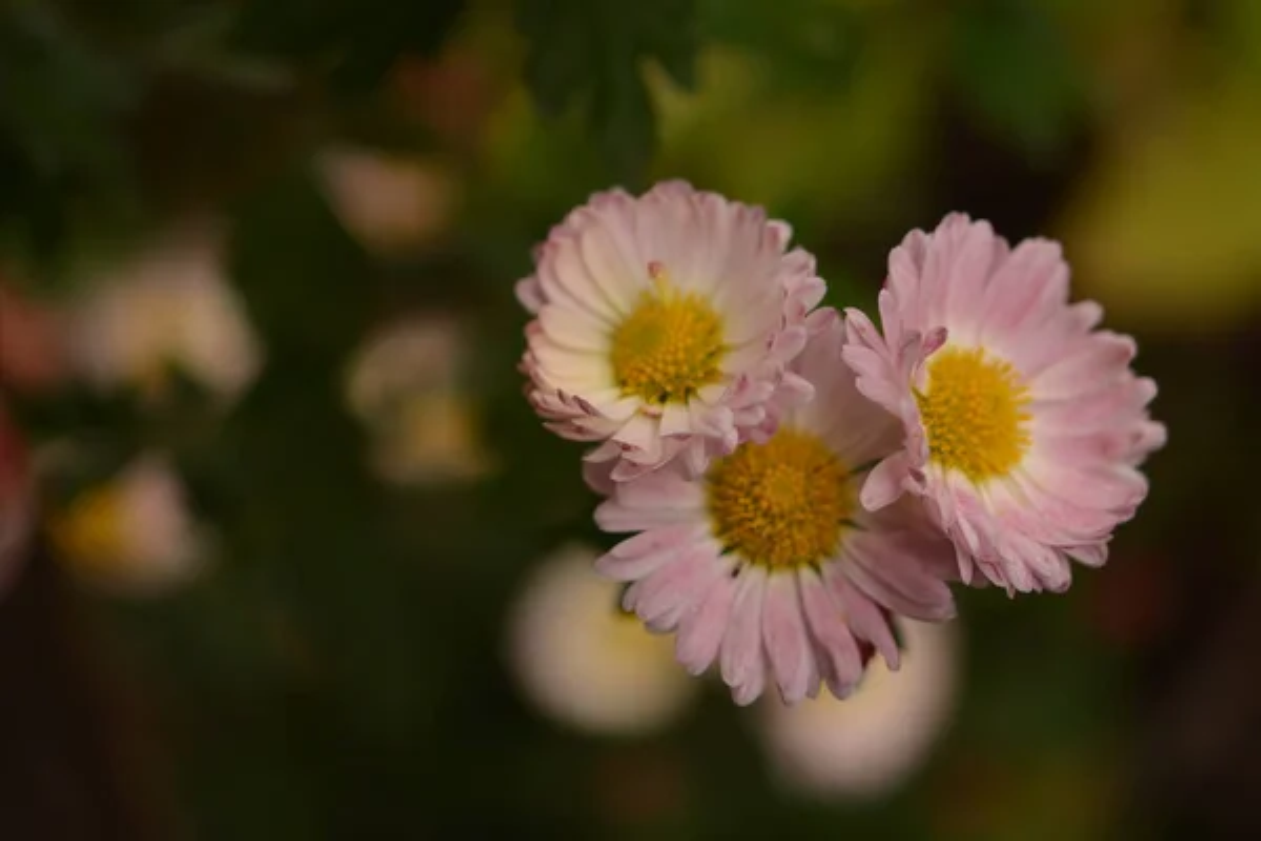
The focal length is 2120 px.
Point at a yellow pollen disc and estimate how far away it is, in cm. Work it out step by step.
Pixel: (780, 499)
Edge pixels: (709, 509), (852, 490)
Span in pixels = √((852 − 709)² + (509 − 490)²) = 144 px
Physical span ≈ 1.4 cm
Depth = focal length × physical span / span in pixels = 2120 × 1.4 / 144 = 20.6 cm
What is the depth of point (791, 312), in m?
0.204
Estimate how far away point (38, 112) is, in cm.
26.7
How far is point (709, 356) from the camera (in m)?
0.214
